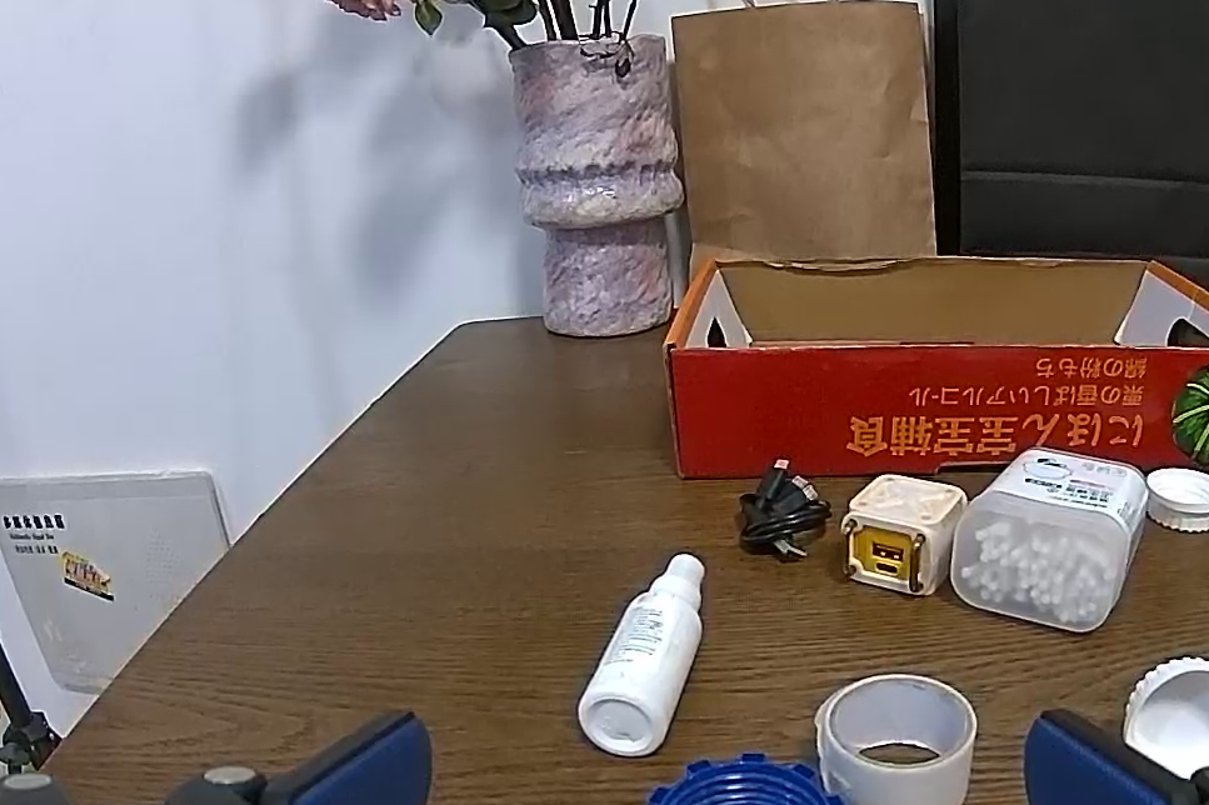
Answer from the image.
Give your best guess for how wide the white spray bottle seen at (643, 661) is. 1.1 inches.
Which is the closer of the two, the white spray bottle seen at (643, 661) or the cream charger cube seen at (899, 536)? The white spray bottle.
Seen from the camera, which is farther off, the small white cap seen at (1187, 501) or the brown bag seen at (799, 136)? The brown bag.
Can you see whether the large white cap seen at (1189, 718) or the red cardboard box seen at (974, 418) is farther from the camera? The red cardboard box.
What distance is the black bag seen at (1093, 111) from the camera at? 25.8 inches.
